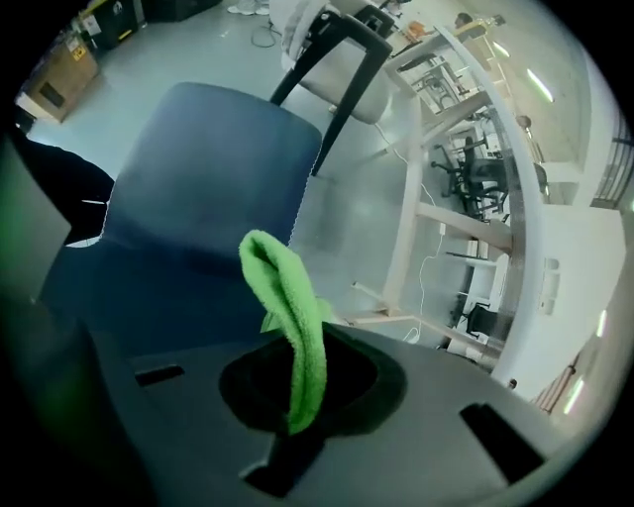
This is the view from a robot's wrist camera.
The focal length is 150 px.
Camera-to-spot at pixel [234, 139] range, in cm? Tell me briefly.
Roughly 21.4 cm.
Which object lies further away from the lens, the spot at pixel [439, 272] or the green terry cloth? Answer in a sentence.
The spot at pixel [439, 272] lies farther out.
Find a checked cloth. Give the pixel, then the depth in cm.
I don't see the checked cloth anywhere in the frame.
